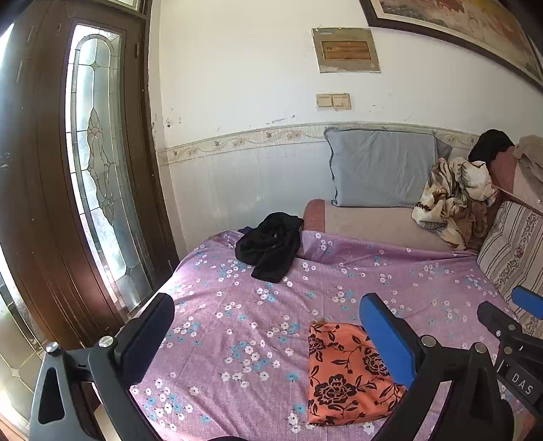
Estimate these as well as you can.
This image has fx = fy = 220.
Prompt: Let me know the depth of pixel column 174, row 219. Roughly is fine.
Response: Around 1.33 m.

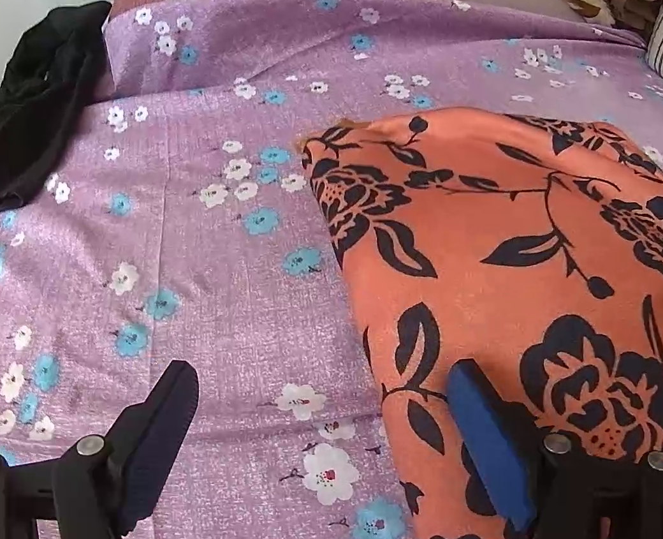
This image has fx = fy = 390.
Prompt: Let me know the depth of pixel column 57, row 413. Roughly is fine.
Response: Around 0.16 m.

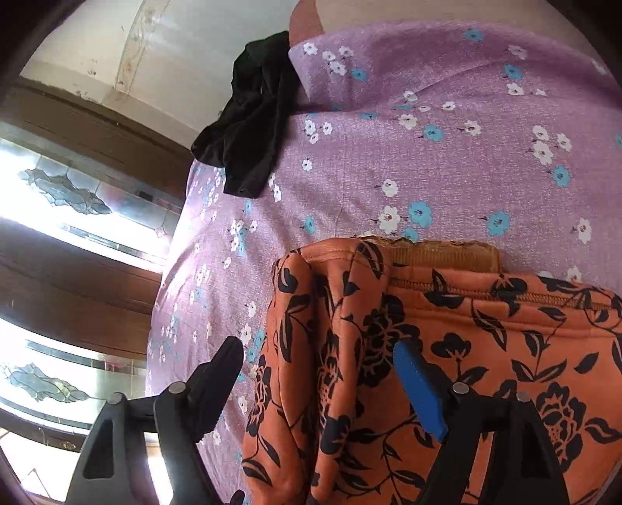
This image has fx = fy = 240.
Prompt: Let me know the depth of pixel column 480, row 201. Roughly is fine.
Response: Around 0.16 m.

